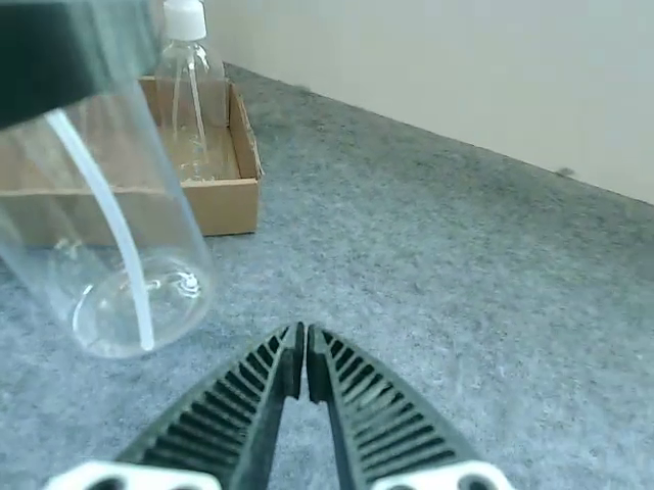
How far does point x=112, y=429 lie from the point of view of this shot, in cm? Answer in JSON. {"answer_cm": 19.5}
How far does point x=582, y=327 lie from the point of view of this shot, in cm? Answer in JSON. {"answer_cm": 27.8}
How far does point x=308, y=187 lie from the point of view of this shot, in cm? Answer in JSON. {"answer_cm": 34.8}
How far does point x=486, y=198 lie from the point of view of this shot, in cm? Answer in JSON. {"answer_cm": 36.9}
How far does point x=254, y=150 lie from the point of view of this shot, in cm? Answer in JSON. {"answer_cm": 29.4}
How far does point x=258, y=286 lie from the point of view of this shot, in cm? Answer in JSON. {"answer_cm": 26.7}
